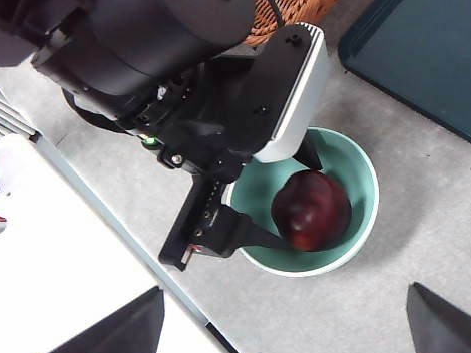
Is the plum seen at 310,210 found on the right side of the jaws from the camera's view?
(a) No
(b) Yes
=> (b) Yes
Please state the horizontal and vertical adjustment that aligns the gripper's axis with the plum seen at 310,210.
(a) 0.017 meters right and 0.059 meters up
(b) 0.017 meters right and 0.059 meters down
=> (b) 0.017 meters right and 0.059 meters down
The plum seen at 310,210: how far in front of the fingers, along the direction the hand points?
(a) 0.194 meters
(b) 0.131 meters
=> (a) 0.194 meters
